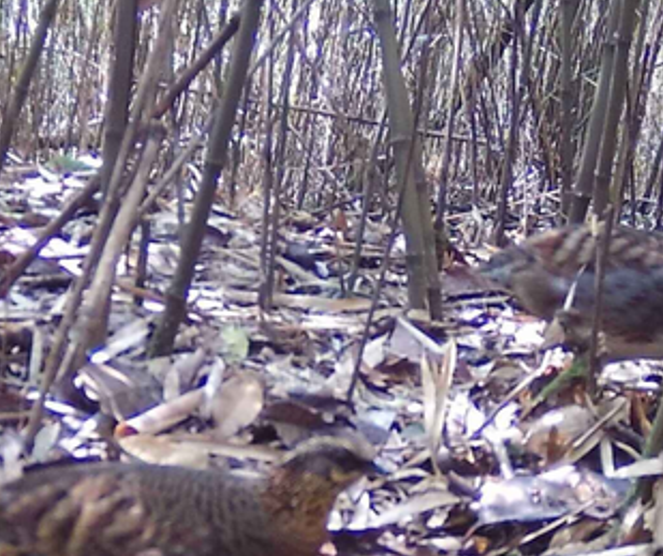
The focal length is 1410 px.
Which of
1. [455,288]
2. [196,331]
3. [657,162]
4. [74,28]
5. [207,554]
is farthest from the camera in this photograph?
[74,28]

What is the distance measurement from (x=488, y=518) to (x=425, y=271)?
1.12 metres

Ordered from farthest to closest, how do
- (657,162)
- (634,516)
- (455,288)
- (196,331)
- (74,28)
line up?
(74,28) > (657,162) > (455,288) > (196,331) > (634,516)

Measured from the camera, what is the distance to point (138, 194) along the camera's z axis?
248 centimetres

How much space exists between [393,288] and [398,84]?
2.69 ft

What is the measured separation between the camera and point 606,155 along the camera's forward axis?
3209 mm

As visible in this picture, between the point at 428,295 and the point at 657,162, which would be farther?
the point at 657,162

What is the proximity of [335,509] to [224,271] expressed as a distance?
1.30 m

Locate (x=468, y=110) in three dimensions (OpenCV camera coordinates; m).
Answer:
(0.53, -0.64, 5.44)

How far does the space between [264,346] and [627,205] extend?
2.92 meters

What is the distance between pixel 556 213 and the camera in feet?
17.8

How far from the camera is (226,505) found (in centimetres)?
230

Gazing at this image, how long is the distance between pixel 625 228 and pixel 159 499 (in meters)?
2.31

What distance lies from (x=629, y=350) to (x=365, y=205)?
90 cm

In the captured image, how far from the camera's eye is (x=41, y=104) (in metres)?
6.36

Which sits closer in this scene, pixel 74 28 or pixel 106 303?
pixel 106 303

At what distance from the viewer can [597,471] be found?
119 inches

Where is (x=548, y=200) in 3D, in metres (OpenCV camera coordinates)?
(0.85, -0.30, 5.52)

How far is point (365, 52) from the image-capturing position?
18.6 feet

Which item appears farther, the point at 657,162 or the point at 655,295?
the point at 657,162

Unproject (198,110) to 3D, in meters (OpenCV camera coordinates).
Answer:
(-0.52, -0.65, 5.58)

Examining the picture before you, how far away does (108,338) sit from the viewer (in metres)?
3.36

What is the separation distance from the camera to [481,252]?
4.86m
